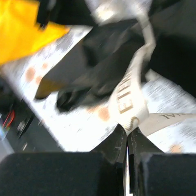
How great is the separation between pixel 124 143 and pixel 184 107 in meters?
0.202

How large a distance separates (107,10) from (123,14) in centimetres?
4.1

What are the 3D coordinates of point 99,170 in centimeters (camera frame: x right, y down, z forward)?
(0.0, 1.3, 3.3)

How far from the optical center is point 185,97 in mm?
256

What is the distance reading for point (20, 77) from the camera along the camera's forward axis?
50.6cm

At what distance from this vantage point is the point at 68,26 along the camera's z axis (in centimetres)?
30.7

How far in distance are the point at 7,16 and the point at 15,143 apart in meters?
0.298

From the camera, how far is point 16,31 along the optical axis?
446 millimetres

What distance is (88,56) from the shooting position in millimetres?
305

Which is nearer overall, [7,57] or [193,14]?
[193,14]

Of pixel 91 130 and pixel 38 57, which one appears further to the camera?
pixel 38 57

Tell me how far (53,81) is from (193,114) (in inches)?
10.38

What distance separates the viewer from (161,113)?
270mm

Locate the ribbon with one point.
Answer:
[130, 107]

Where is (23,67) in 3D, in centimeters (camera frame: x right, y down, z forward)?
(-19.2, -8.0, 50.4)

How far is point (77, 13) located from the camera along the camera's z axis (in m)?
0.285

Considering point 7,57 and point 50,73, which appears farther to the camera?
point 7,57

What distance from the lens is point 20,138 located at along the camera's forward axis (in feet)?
1.525
